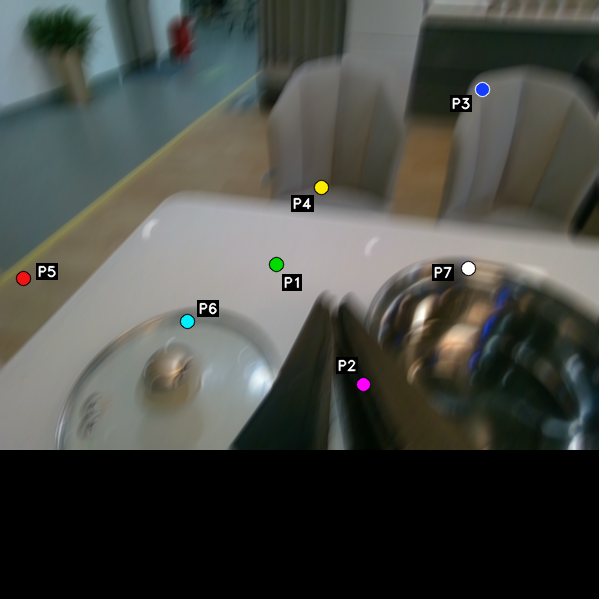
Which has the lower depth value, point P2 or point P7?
Closer: point P2
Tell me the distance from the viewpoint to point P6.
Somewhere near 52.5 centimeters.
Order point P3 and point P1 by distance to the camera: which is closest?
point P1
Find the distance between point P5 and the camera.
It's 171.5 centimeters away.
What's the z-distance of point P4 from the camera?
Looks like 150.4 centimeters.
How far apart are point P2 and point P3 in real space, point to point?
My estimate is 142.6 centimeters.
